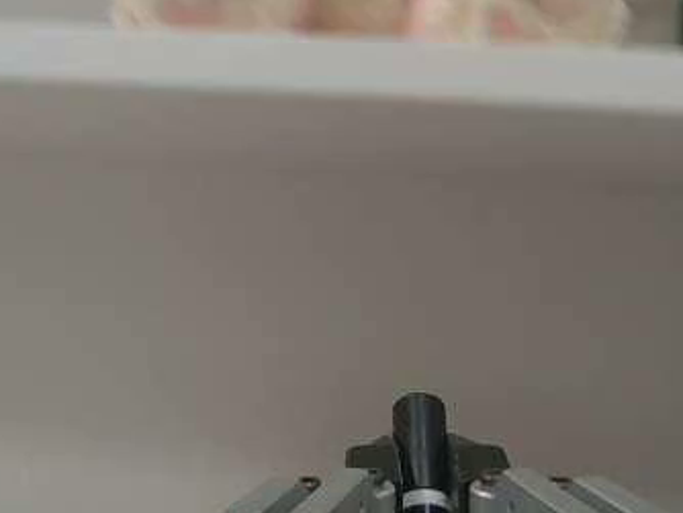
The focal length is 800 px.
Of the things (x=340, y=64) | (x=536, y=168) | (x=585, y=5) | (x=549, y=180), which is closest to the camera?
(x=340, y=64)

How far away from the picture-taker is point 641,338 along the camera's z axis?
0.457 metres

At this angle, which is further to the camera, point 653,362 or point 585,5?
point 653,362

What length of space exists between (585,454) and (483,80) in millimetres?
301

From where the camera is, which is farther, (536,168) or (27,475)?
(27,475)

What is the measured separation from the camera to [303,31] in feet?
1.020

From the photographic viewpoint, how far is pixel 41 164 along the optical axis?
0.519 meters

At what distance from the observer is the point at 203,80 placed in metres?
0.252

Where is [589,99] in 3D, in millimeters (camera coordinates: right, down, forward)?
(72, -46, 231)

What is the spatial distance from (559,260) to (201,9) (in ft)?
0.874

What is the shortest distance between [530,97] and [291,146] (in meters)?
0.167

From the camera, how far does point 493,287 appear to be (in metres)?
0.471

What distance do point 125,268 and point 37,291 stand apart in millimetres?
61

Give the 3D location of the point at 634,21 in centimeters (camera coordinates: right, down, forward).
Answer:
(16.7, -13.4, 45.0)

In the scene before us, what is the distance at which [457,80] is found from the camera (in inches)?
9.33

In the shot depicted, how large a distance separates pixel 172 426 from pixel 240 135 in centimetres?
22.9

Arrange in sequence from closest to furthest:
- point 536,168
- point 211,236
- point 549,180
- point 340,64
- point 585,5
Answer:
1. point 340,64
2. point 585,5
3. point 536,168
4. point 549,180
5. point 211,236

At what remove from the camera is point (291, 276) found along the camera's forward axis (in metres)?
0.493

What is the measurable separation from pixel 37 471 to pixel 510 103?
41.9 cm

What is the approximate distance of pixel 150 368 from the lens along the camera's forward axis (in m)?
0.509

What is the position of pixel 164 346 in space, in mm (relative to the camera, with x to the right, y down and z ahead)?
(-110, 57, 507)

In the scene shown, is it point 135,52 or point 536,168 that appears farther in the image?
point 536,168

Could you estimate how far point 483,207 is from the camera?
472mm
